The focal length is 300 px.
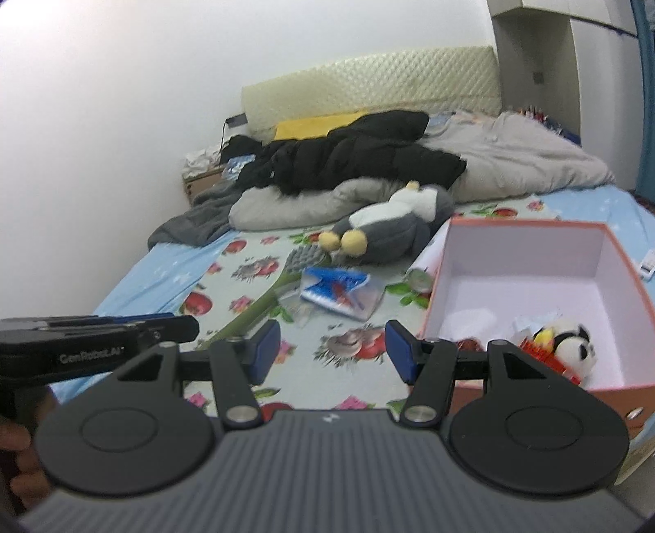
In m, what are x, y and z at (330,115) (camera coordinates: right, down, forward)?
(-0.020, -0.935, 1.931)

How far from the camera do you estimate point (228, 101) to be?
6.689 feet

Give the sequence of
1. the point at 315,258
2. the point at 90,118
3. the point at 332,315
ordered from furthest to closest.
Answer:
1. the point at 90,118
2. the point at 315,258
3. the point at 332,315

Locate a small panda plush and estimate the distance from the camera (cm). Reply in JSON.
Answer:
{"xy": [571, 349], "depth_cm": 27.2}

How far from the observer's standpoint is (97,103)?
1158 mm

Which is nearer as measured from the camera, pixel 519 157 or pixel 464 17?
pixel 519 157

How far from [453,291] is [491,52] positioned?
6.556ft

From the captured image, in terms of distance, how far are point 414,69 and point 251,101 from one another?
1.180 metres

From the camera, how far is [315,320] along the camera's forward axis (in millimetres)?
544

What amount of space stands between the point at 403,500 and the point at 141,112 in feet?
6.872

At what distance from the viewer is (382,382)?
1.293 feet

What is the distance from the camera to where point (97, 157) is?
1.220m

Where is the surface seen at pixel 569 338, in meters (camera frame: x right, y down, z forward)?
(0.304, 0.110, 0.292)

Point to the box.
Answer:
[614,263]

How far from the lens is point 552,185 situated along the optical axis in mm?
727

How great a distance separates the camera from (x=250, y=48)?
5.957ft

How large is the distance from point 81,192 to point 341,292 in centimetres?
148.1

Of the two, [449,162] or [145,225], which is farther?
[145,225]

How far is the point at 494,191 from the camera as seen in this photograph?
2.491 ft
